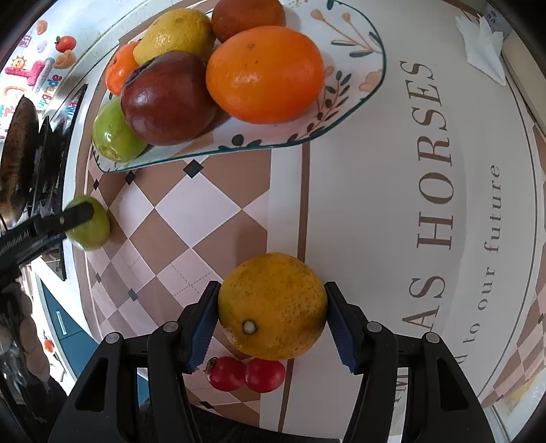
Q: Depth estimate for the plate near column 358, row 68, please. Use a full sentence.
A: From the lens, the plate near column 358, row 68 is about 9.3 centimetres away.
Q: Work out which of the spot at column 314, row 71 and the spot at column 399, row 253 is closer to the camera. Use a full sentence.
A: When the spot at column 314, row 71 and the spot at column 399, row 253 are compared by distance to the camera, the closer is the spot at column 314, row 71.
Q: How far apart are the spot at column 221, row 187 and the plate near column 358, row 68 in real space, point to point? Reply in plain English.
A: Straight-line distance, the spot at column 221, row 187 to the plate near column 358, row 68: 12.5 centimetres.
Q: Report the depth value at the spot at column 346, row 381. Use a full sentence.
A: The spot at column 346, row 381 appears at a camera distance of 12.7 centimetres.
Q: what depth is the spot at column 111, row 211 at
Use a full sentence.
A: Seen from the camera, the spot at column 111, row 211 lies at a depth of 18.4 centimetres.
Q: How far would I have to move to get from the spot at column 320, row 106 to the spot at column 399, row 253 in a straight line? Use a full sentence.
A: The spot at column 320, row 106 and the spot at column 399, row 253 sit about 10.2 centimetres from each other.
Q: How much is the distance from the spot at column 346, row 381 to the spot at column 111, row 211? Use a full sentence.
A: The real-world distance between the spot at column 346, row 381 and the spot at column 111, row 211 is approximately 28.1 centimetres.
